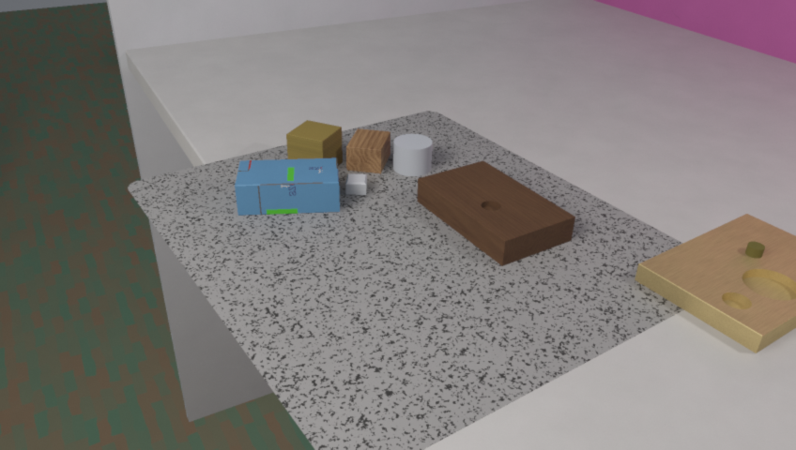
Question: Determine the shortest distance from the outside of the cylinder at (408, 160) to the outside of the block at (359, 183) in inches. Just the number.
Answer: 1.7

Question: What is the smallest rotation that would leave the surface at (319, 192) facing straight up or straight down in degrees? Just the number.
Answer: 90

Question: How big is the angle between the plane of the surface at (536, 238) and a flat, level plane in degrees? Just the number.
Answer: 90

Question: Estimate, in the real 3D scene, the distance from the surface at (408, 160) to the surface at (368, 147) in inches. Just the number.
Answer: 1.7

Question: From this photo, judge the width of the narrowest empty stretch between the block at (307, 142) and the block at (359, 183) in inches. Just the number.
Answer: 1.1

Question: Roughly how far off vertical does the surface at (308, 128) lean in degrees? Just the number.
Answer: 90

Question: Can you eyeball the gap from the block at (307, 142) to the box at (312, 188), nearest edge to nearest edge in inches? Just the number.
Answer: 0.7

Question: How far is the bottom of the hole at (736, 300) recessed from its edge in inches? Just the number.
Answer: 0.3

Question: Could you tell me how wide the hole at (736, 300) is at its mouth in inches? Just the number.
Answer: 0.8

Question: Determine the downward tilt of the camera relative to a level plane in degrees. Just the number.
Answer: 31

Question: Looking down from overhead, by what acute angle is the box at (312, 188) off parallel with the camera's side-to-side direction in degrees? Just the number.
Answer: 6

